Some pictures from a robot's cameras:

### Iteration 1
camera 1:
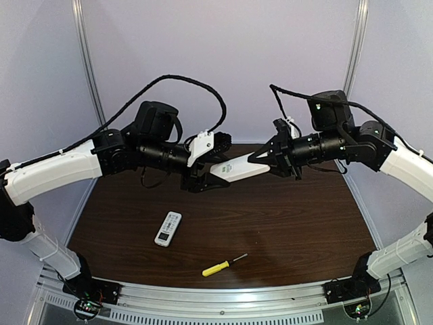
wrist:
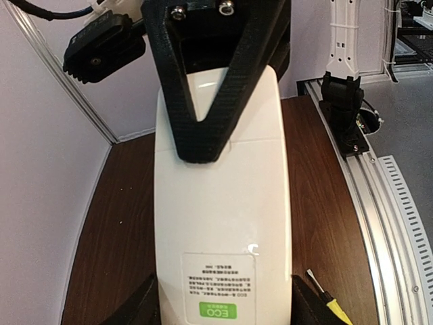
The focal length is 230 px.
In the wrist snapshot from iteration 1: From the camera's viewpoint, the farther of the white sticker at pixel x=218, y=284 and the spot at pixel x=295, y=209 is the spot at pixel x=295, y=209.

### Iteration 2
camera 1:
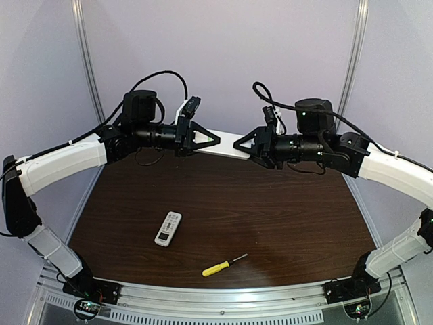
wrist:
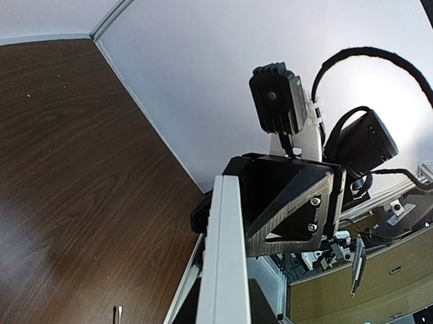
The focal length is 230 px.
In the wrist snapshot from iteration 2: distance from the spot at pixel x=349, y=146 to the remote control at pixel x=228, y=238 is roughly 18.5 centimeters
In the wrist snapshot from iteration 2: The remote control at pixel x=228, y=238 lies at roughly 8.8 centimeters from the camera.
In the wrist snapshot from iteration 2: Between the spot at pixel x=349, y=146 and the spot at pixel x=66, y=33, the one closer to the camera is the spot at pixel x=349, y=146.
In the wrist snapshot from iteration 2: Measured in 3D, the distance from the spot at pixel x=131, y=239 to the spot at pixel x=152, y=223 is 8.0 centimeters.
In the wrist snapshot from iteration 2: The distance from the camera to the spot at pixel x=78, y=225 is 35.6 centimeters.
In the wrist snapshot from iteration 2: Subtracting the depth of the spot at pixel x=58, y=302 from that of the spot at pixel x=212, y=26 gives 33.3 centimeters.
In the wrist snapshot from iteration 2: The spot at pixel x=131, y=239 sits 44.2 centimeters from the camera.
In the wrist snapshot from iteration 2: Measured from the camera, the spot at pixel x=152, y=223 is 51.5 centimeters away.
